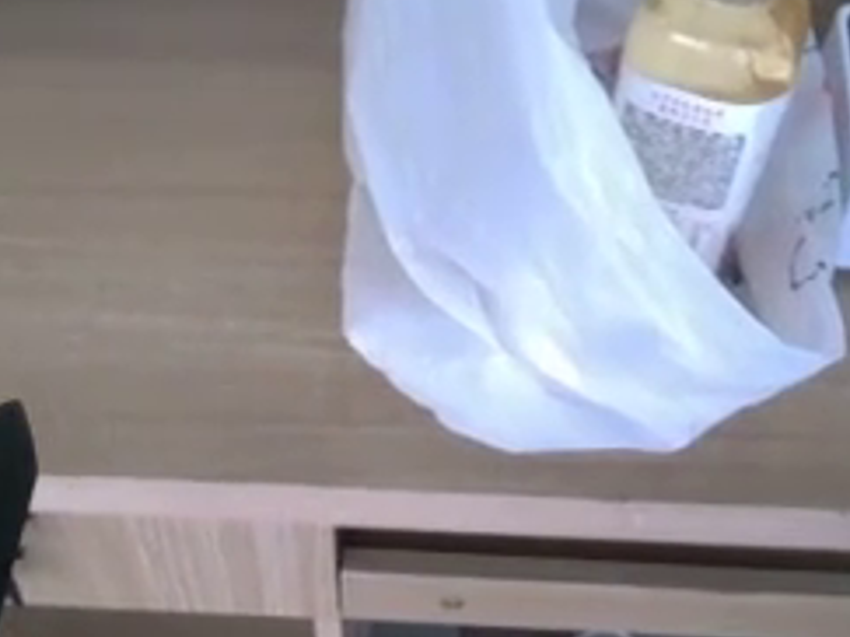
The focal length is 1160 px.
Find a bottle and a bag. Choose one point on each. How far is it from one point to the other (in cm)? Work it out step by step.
Bottle: at (722, 26), depth ~ 38.1 cm
Bag: at (543, 316), depth ~ 39.5 cm
Offset in the image plane ~ 11.1 cm
Depth offset = 39.5 - 38.1 = 1.4 cm
Straight-line distance = sqrt(offset in the image plane**2 + depth offset**2) = sqrt(11.1**2 + 1.4**2) = 11.2 cm
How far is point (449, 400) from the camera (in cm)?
43.3
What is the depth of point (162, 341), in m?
0.486
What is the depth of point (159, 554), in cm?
52.1
